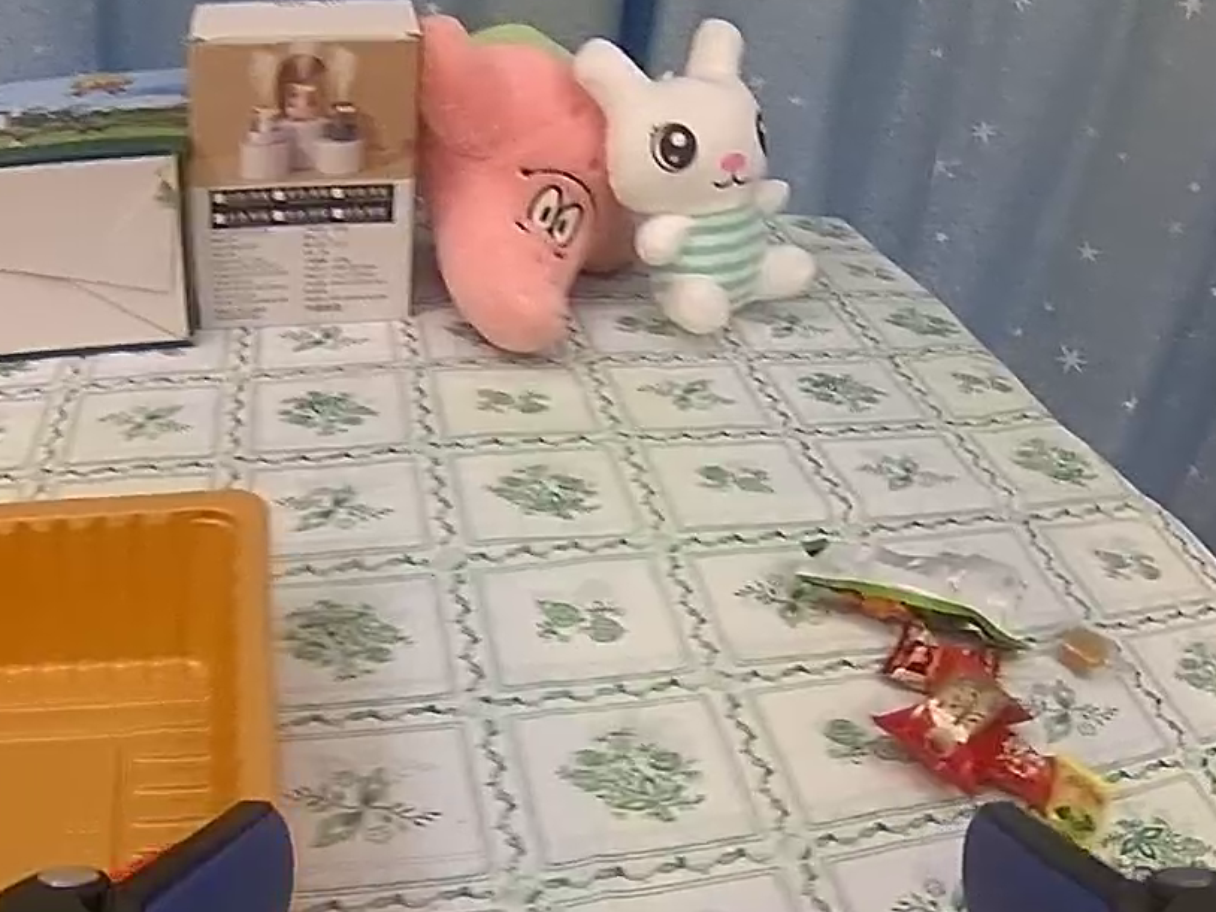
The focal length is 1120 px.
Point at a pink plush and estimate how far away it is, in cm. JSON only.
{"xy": [513, 144], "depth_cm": 65.0}
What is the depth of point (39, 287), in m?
0.573
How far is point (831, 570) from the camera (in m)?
0.496
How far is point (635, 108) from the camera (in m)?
0.636
